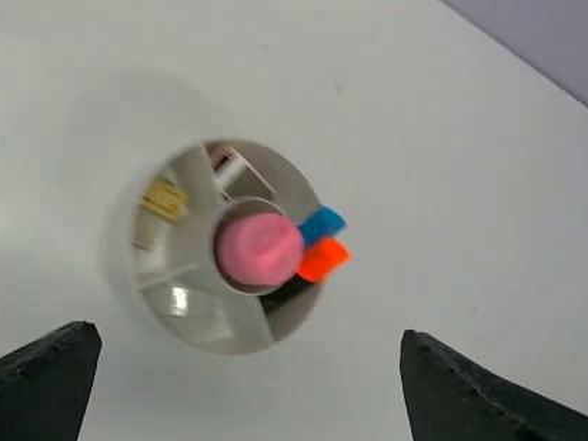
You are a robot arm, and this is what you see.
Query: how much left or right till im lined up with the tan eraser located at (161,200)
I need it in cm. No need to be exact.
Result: 7 left
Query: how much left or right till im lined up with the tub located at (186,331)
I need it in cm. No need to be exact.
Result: 6 left
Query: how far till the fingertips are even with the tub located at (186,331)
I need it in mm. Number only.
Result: 154
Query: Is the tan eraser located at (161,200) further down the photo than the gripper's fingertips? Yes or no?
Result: No
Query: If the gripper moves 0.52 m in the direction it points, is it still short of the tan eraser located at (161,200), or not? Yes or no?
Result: No
